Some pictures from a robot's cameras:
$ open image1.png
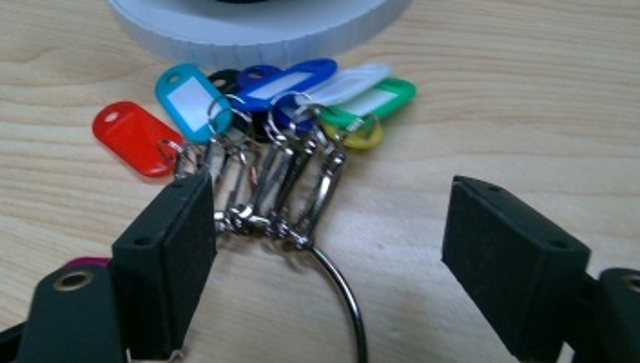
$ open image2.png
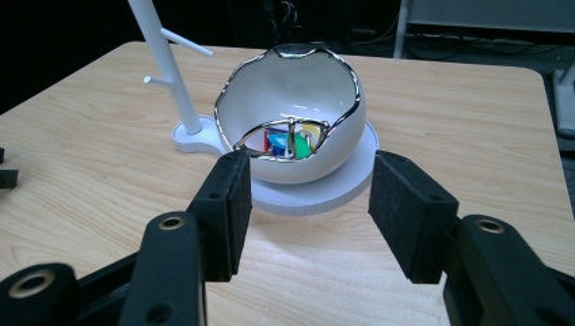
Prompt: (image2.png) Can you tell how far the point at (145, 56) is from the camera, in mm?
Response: 611 mm

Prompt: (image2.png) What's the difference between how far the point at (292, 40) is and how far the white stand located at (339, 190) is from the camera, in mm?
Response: 1556 mm

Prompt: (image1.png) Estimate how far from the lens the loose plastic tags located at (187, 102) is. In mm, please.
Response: 160 mm

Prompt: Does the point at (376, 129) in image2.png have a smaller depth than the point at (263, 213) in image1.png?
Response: no

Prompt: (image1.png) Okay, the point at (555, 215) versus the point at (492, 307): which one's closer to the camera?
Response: the point at (492, 307)

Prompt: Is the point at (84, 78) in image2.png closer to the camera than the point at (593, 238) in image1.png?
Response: no

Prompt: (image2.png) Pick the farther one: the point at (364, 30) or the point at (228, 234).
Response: the point at (364, 30)

